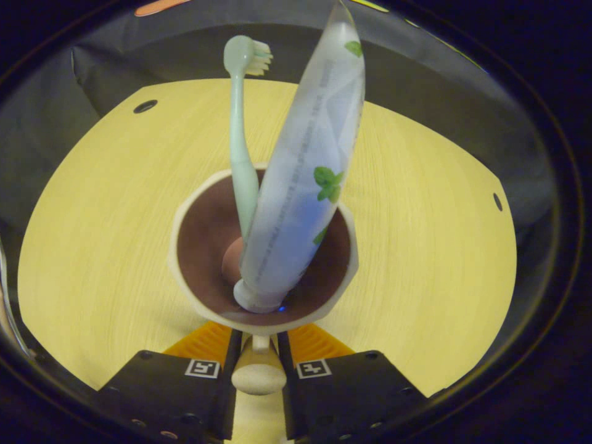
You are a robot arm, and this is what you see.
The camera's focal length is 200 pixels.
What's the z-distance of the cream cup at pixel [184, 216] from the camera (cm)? The cream cup at pixel [184, 216] sits about 7.6 cm away.
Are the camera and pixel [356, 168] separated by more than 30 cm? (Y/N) N
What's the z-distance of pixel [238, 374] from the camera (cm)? Close to 5.2 cm.
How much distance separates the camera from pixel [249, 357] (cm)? About 6.7 cm from the camera.
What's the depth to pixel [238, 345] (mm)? Maybe 80 mm.
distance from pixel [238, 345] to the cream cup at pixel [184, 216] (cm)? 8.0 cm or so.
